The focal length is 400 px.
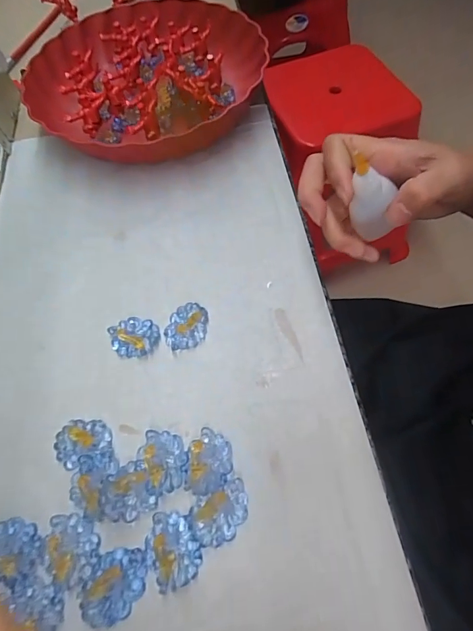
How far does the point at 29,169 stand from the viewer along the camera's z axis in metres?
0.412

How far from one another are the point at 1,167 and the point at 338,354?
35.9 centimetres

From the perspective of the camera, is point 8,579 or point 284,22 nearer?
point 8,579

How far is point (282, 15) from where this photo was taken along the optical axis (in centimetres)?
91.5

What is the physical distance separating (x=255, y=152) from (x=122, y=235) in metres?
0.151

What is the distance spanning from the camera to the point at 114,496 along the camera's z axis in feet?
0.853

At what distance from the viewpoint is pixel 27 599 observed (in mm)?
253

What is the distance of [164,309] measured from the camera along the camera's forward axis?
0.322 metres

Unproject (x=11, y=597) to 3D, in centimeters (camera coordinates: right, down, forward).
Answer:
(-12.2, 15.2, 25.3)

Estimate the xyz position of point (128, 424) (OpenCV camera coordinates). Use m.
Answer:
(-0.071, 0.071, 0.289)

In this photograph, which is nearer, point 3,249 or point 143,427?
point 143,427

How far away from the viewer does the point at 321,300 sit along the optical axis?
0.310m

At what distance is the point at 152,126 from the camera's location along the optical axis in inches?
14.50

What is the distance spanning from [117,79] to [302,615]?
0.464 metres

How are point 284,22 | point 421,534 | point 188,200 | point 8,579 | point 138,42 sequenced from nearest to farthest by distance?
point 8,579, point 421,534, point 188,200, point 138,42, point 284,22

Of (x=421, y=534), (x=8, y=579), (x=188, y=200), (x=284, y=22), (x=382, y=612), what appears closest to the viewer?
(x=382, y=612)

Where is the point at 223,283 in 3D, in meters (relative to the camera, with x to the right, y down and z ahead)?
(-0.009, -0.027, 0.324)

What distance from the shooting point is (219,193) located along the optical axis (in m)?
0.359

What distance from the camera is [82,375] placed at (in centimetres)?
30.9

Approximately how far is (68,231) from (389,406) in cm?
33.1

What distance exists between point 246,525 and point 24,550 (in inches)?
5.08

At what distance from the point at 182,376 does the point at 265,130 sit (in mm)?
265
